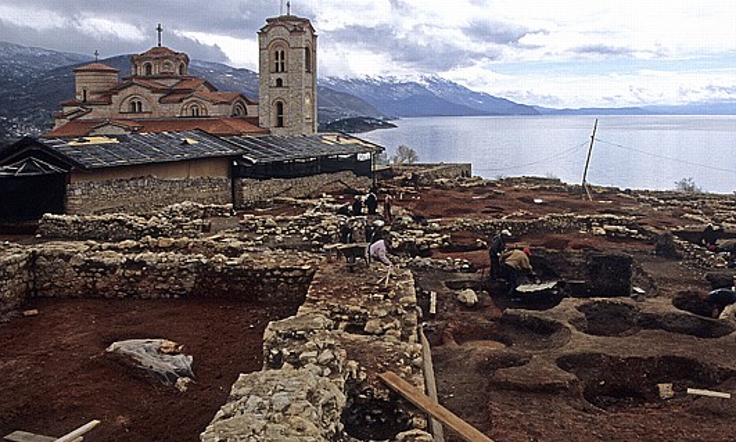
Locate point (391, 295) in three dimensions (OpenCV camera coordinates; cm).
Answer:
(41, 126, 1003)

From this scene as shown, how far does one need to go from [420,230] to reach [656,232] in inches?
361

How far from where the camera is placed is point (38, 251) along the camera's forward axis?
12.2 meters

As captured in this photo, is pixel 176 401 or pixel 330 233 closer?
pixel 176 401

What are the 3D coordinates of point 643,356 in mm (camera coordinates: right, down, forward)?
(4989, 2458, 10412)

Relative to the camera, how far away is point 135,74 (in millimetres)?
56936

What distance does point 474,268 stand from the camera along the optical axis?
1701 cm

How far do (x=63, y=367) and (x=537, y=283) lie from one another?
10.7 m

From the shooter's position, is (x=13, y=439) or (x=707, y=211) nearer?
(x=13, y=439)

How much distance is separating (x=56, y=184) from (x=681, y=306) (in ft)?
64.7

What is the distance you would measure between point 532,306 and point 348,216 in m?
7.98

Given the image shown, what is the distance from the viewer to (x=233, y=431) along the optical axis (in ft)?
17.1

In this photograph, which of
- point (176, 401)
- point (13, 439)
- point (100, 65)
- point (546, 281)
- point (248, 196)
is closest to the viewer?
point (13, 439)

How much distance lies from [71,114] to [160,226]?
127 ft

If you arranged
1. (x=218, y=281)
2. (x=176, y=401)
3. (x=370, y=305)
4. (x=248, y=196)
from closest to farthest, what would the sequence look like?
(x=176, y=401) → (x=370, y=305) → (x=218, y=281) → (x=248, y=196)

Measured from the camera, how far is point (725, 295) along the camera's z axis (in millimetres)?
13017

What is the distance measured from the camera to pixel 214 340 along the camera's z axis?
391 inches

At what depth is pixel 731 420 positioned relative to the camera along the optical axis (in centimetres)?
833

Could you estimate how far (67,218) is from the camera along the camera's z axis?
55.0 ft

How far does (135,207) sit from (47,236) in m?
6.36

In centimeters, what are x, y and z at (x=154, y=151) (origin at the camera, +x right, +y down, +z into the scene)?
(-878, -286, 2524)

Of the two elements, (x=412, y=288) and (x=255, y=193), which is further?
(x=255, y=193)

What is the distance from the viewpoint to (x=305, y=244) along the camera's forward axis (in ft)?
50.5
